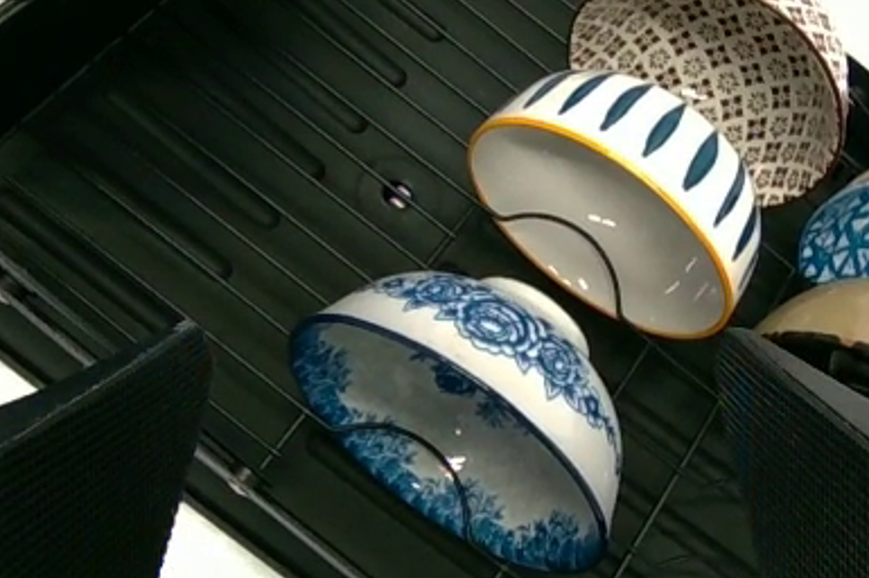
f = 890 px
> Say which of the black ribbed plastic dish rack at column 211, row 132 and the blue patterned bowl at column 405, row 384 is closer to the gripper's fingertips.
The blue patterned bowl is the nearer one.
